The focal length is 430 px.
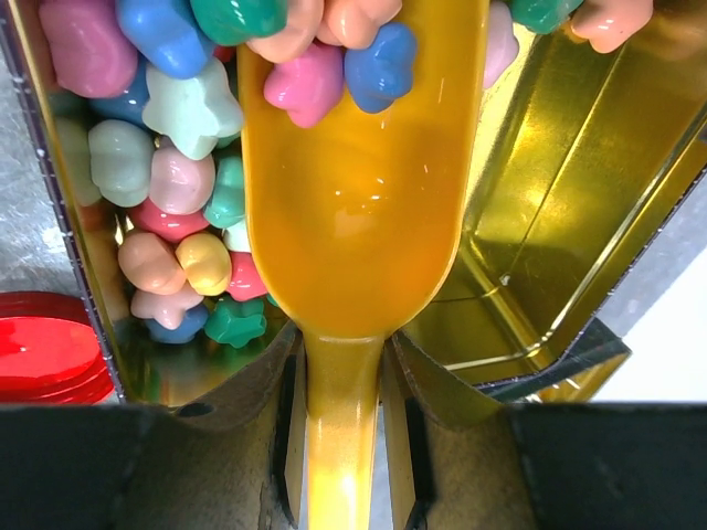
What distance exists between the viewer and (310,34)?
103mm

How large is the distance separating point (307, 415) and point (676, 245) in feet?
1.266

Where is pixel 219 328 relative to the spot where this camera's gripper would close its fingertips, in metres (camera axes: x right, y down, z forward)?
(-0.048, 0.003, 0.014)

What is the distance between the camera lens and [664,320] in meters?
0.489

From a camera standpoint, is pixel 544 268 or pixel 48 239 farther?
pixel 544 268

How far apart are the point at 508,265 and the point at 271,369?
15.7 cm

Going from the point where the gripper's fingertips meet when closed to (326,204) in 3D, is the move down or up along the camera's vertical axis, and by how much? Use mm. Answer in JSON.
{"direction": "up", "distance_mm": 38}

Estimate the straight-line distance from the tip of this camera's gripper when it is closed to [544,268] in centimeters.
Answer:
10.5

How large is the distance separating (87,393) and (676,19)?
256 mm

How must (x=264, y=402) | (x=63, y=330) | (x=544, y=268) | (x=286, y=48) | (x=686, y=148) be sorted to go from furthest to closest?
(x=544, y=268)
(x=63, y=330)
(x=686, y=148)
(x=286, y=48)
(x=264, y=402)

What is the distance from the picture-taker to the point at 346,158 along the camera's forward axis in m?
0.120

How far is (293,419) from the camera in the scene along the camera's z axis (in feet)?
0.329

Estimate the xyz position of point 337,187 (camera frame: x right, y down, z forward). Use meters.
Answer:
(-0.004, -0.022, 0.122)

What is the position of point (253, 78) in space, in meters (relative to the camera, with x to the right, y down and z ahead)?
(-0.025, -0.048, 0.110)

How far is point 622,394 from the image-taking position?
21.99 inches

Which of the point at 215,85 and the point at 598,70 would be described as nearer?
the point at 215,85

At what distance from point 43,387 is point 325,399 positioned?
13.6 centimetres

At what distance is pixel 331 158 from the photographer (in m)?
0.120

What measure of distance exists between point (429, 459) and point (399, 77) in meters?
0.090

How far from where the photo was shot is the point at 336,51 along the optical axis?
111 mm

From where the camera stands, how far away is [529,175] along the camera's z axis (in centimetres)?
19.2

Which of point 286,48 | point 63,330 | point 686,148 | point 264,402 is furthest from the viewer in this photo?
point 63,330

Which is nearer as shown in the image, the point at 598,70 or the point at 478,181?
the point at 598,70

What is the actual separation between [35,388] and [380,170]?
6.65 inches

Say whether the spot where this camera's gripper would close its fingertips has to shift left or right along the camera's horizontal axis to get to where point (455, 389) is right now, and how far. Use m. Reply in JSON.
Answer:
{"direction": "right", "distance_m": 0.023}

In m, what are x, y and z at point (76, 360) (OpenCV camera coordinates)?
(-0.114, 0.039, 0.177)

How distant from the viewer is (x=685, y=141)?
5.29 inches
